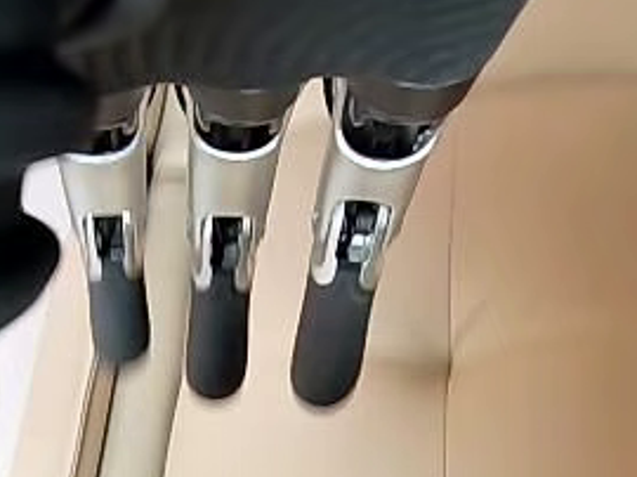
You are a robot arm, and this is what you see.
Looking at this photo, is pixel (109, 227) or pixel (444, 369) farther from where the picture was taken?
Pixel (444, 369).
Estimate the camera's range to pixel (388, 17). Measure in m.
~0.081 meters.
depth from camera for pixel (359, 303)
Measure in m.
~0.153 meters.
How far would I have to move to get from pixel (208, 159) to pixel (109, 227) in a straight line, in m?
~0.025 meters.
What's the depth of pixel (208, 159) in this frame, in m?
~0.151 meters.
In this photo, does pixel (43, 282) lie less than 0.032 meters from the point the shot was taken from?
No.
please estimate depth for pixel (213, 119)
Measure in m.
~0.141 meters.
